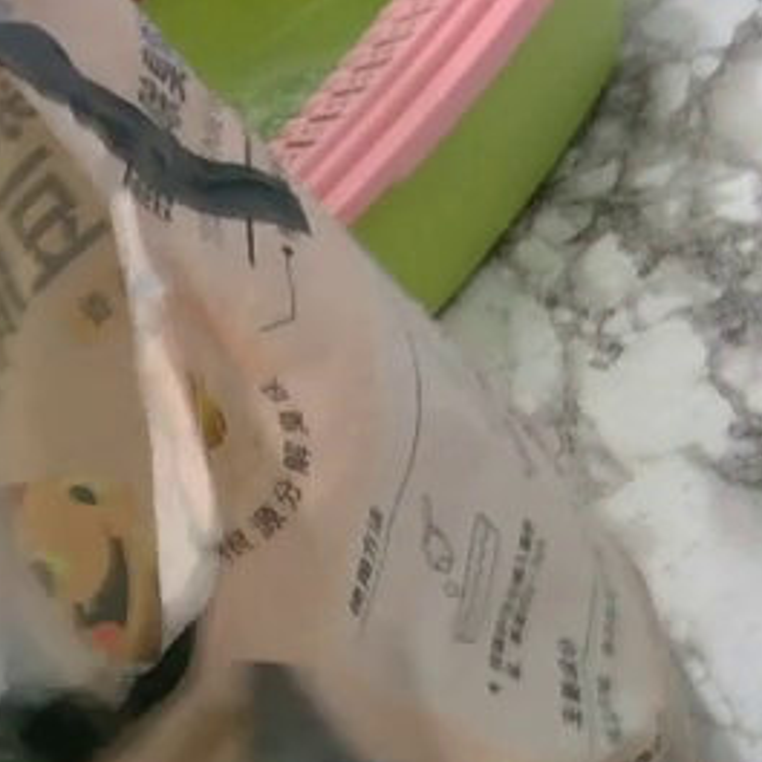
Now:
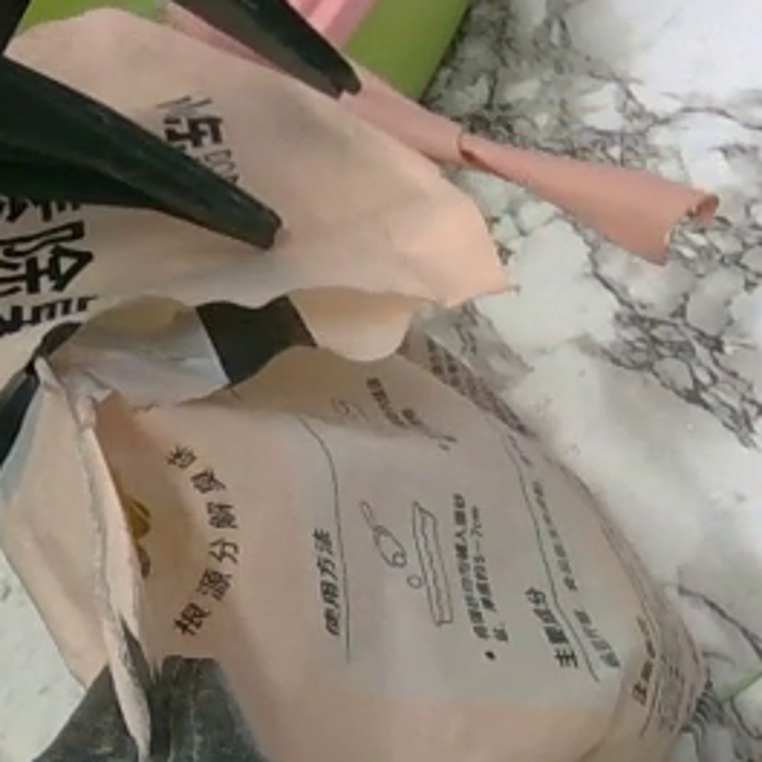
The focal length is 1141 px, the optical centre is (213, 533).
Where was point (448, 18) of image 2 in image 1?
[578, 100]
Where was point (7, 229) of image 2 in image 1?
moved
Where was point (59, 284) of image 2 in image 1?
moved
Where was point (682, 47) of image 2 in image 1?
out of view
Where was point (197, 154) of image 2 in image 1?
moved
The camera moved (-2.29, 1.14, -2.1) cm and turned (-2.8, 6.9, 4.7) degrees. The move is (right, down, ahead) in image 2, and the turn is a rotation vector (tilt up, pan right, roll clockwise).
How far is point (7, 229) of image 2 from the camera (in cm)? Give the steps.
In image 1: it moved, so can't triangulate
Depth by eye: about 22.1 cm
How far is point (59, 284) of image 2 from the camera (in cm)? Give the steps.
In image 1: it moved, so can't triangulate
Depth by eye: about 20.5 cm
